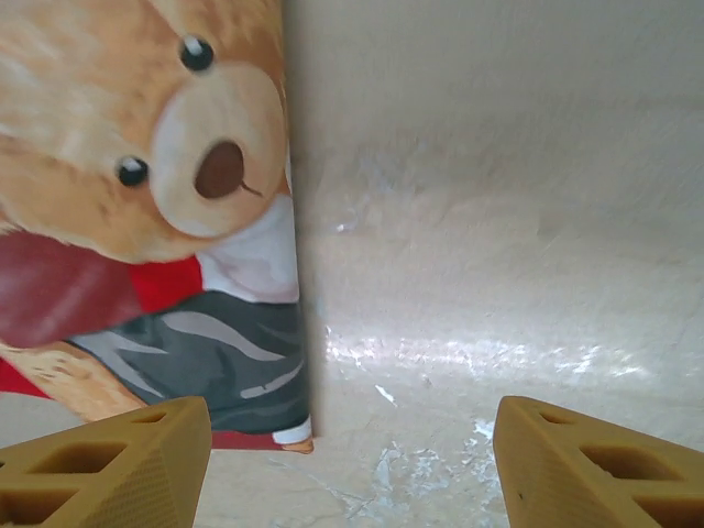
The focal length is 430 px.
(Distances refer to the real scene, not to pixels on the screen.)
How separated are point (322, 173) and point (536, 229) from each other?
0.249 feet

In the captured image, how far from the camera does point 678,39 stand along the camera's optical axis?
11.5cm

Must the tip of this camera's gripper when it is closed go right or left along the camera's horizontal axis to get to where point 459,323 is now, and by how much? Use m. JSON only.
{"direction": "right", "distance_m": 0.039}

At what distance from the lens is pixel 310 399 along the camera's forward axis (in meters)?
0.19

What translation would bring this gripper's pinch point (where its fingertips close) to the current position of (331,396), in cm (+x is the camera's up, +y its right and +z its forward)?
(-2.3, -0.8, 9.0)

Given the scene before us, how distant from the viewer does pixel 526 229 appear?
0.14 meters

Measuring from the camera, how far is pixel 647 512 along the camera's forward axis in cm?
6.0

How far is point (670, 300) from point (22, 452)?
0.16 meters

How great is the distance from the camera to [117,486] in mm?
61

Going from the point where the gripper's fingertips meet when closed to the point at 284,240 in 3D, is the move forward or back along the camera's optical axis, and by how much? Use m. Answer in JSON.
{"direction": "forward", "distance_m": 0.060}

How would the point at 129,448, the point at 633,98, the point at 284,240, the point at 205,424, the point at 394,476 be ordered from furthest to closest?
the point at 394,476 → the point at 284,240 → the point at 633,98 → the point at 205,424 → the point at 129,448

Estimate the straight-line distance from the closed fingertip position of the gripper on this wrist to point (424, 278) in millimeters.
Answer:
73

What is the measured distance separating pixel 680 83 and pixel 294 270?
13.0cm

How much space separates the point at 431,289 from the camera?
0.16m

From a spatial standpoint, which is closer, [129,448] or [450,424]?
[129,448]

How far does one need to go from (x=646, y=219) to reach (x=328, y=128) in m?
0.10

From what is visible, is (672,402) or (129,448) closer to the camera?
(129,448)

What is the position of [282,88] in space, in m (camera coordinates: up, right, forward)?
(0.057, -0.022, 0.142)

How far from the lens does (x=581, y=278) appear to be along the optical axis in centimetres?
13.8

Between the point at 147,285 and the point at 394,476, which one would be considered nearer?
the point at 147,285

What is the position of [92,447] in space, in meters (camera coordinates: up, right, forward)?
(-0.031, -0.043, 0.072)

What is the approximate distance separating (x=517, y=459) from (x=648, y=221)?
0.09 metres

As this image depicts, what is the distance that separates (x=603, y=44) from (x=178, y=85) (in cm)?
12.1

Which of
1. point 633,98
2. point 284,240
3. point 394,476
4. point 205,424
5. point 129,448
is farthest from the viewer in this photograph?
point 394,476

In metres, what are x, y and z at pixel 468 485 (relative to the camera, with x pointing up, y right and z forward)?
(-0.090, 0.047, 0.172)

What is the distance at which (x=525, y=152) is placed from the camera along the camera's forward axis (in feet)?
0.44

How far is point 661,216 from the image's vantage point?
12.6cm
